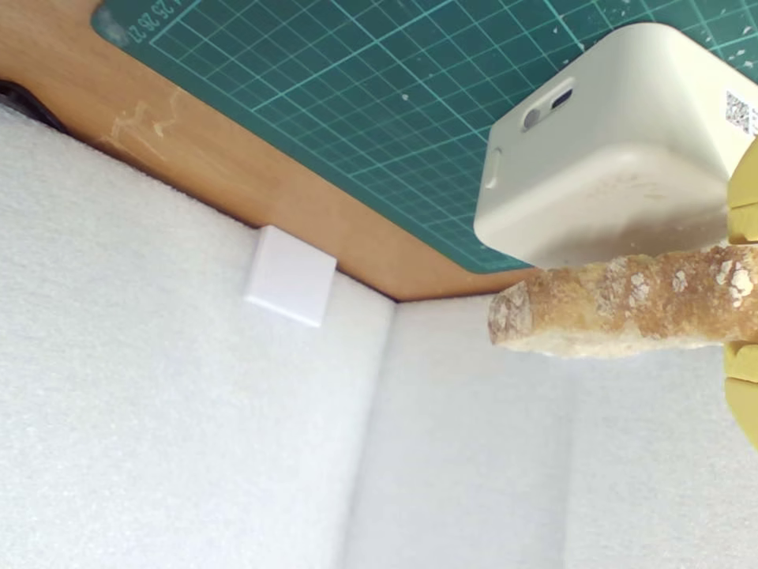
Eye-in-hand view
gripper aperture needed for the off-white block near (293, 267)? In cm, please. 7.8 centimetres
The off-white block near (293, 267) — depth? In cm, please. 53.2 centimetres
